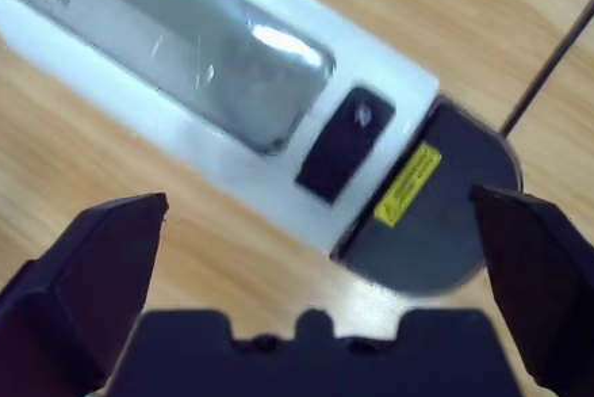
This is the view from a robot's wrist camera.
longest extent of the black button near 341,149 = 44 mm
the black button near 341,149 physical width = 20 mm
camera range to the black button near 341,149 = 157 mm
